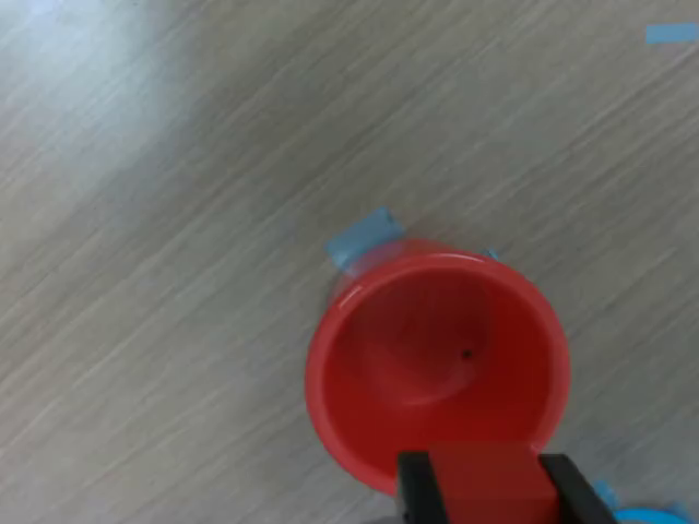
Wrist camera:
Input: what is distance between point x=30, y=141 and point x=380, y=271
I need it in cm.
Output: approximately 16.5 cm
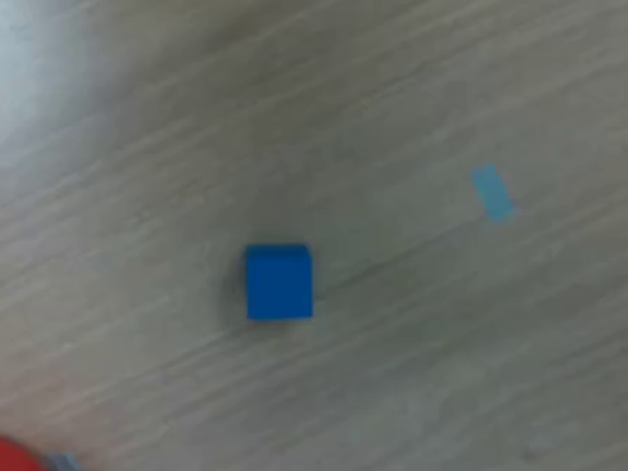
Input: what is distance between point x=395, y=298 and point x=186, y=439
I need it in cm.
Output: approximately 10.9 cm
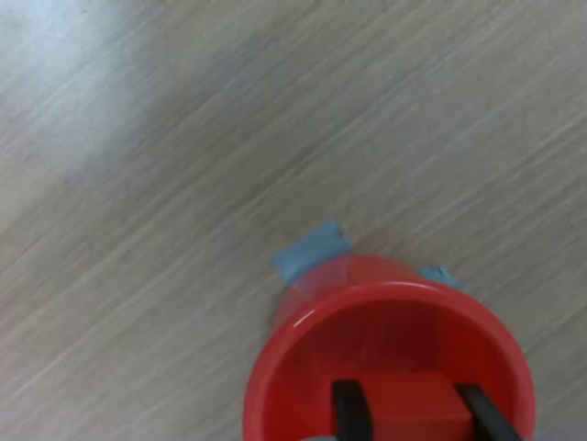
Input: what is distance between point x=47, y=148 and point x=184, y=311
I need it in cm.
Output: approximately 9.1 cm
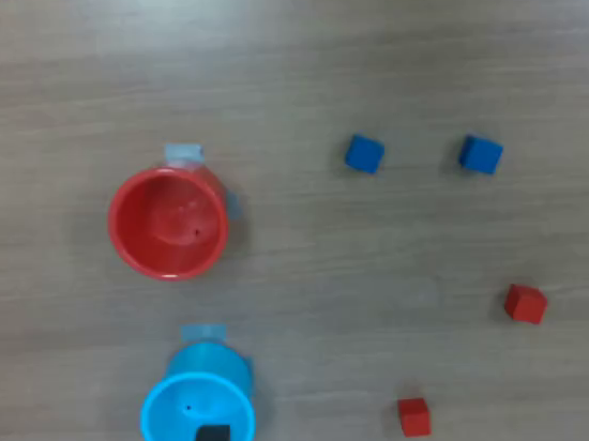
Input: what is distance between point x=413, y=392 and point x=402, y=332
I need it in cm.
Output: approximately 6.6 cm
